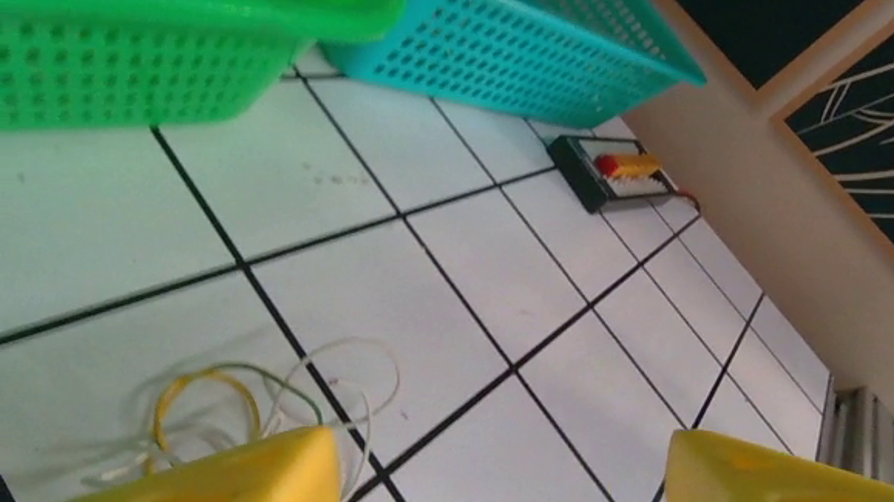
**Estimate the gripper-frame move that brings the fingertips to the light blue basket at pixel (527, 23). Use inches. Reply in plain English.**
Estimate: 0.7 inches to the right, 1.0 inches up and 12.3 inches forward.

